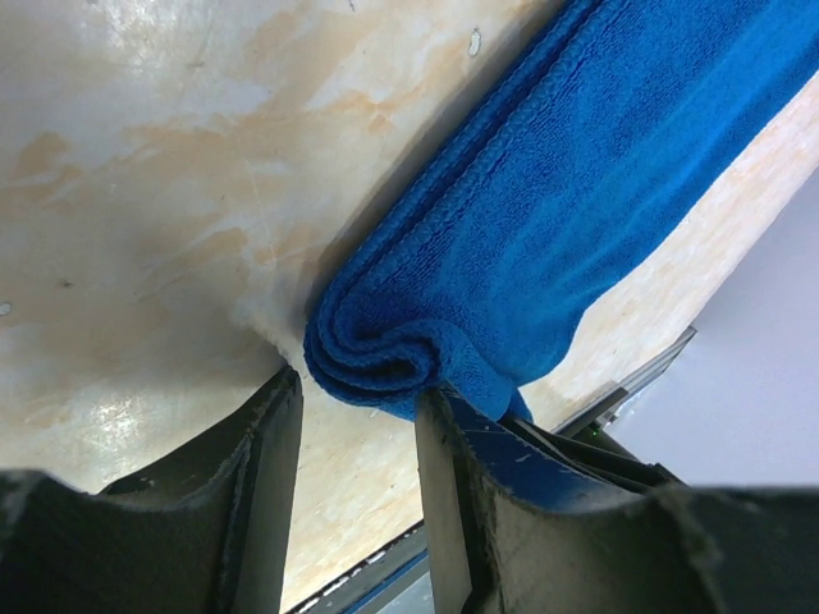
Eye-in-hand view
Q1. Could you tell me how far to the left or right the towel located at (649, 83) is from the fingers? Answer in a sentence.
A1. The left/right gap between the gripper fingers and the towel located at (649, 83) measures 8.4 centimetres right.

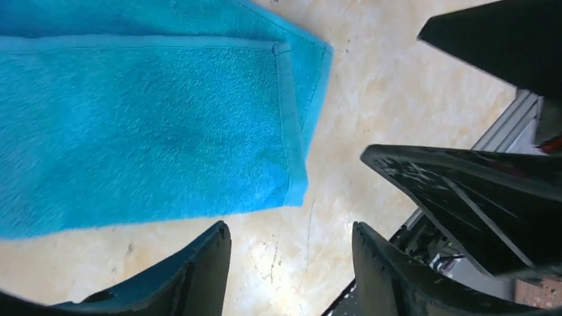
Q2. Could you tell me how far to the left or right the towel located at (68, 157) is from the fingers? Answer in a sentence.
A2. The left/right gap between the gripper fingers and the towel located at (68, 157) measures 10.5 centimetres left.

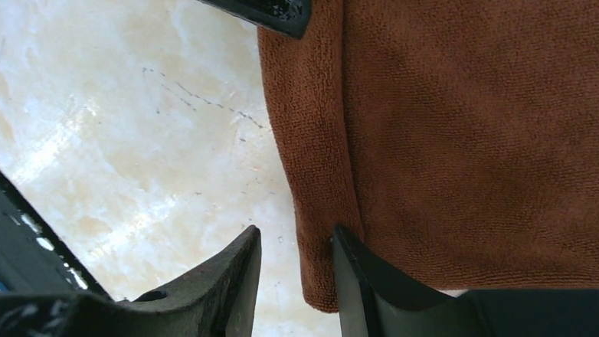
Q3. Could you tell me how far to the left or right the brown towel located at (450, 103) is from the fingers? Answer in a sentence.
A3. The left/right gap between the gripper fingers and the brown towel located at (450, 103) measures 6.1 centimetres right.

